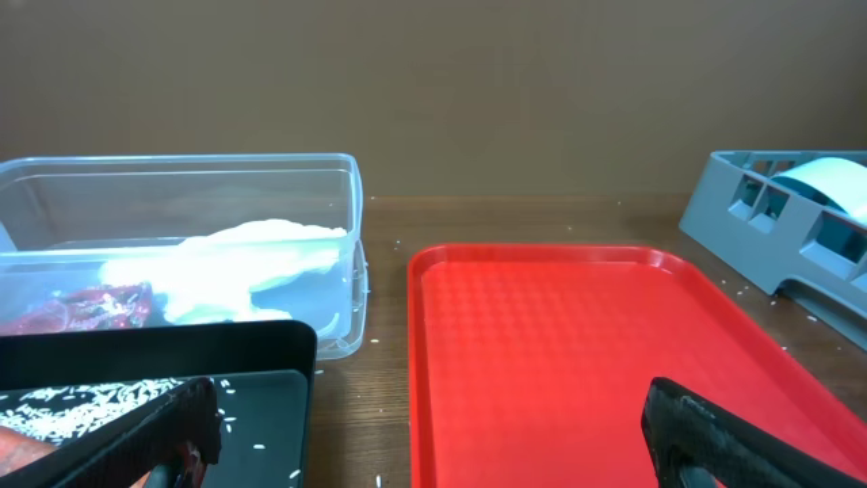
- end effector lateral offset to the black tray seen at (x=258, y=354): Left: 0.127 metres
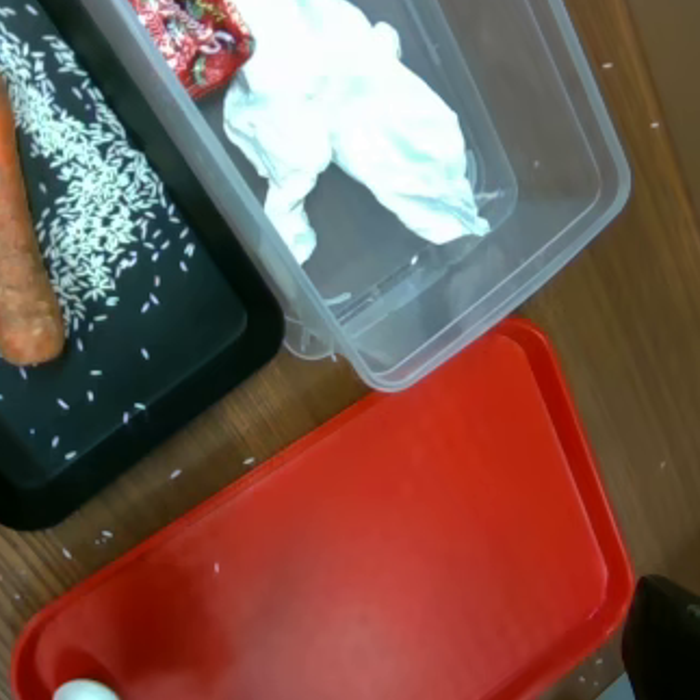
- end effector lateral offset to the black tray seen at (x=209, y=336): Left: 0.048 metres
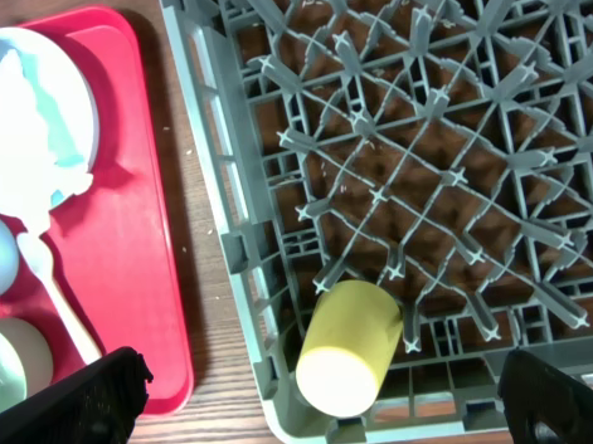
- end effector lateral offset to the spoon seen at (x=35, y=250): Left: 0.303 metres
